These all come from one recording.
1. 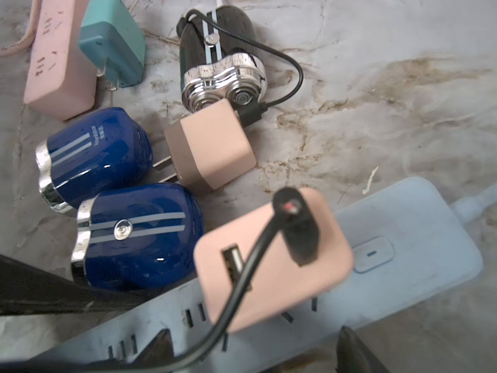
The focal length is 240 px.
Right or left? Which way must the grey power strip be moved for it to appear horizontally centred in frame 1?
left
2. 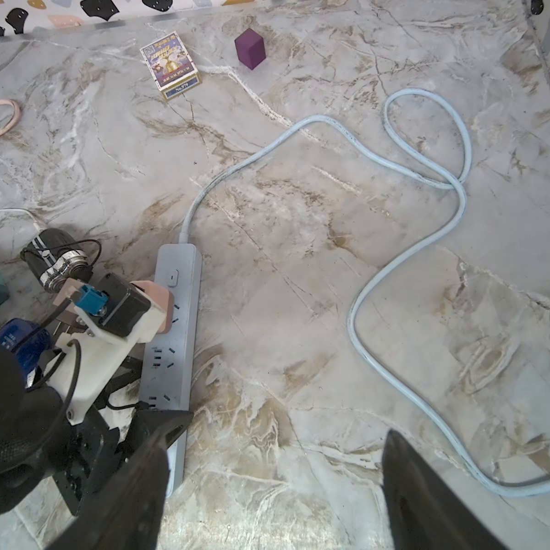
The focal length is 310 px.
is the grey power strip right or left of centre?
left
